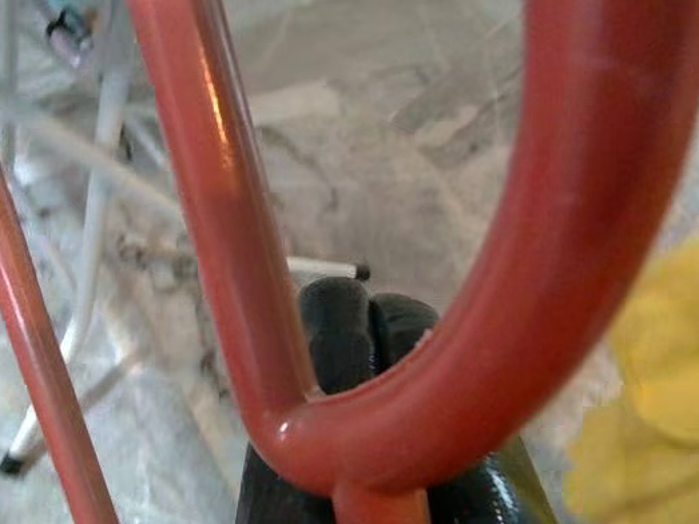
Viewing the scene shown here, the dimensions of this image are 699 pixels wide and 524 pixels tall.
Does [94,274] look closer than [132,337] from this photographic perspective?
Yes

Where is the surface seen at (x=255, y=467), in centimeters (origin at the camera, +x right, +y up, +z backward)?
(-1.2, -2.5, -6.6)

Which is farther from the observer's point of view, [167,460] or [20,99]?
[167,460]

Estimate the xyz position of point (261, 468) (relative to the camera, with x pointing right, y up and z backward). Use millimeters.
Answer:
(-11, -26, -66)

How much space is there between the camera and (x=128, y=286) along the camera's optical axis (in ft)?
2.896

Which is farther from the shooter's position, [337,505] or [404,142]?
[404,142]

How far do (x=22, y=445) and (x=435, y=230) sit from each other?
0.717 meters

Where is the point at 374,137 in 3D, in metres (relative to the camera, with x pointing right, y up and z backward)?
(0.051, 0.251, -1.105)

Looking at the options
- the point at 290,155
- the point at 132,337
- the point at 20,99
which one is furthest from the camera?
the point at 290,155

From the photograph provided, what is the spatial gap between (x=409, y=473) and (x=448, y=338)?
0.016 metres

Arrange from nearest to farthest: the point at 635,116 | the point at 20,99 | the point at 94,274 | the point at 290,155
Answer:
the point at 635,116, the point at 20,99, the point at 94,274, the point at 290,155

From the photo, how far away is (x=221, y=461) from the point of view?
731 mm

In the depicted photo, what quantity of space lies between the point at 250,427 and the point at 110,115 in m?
0.535

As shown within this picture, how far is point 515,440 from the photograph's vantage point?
0.071 m

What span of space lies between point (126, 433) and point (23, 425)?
0.133 meters

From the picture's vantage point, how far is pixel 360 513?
0.200ft

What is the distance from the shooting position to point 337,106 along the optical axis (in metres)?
1.155

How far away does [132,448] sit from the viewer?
2.415ft

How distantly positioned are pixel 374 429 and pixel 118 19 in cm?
52.0

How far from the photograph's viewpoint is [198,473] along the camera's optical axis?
72.0cm

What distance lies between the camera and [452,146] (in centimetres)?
110.0

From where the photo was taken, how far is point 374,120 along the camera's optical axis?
1132mm
